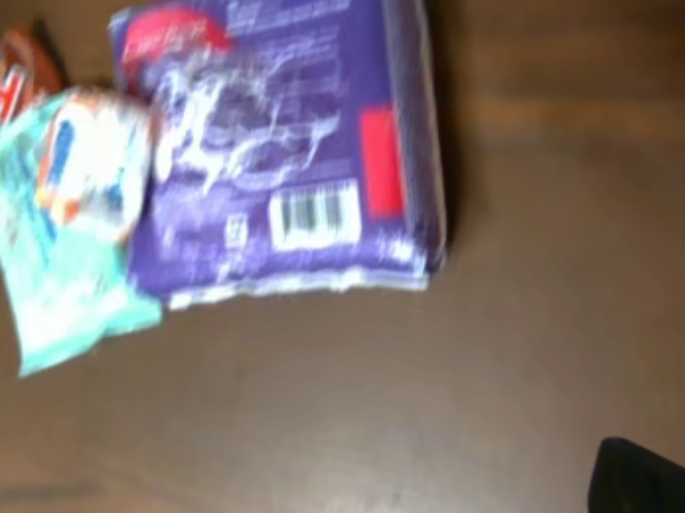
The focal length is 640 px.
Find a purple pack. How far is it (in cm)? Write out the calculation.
Pixel: (279, 56)
Opposite edges: (159, 132), (432, 109)
Apparent size = sqrt((432 - 159)^2 + (132 - 109)^2) = 274 px
True size ≈ 10.4 cm
Distance from the camera = focal length * true size / apparent size = 640 * 10.4 / 274 = 24.3 cm
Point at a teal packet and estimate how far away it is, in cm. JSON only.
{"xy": [60, 168], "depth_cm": 24.8}
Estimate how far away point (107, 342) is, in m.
0.340
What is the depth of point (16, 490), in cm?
36.8
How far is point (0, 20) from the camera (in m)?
0.379
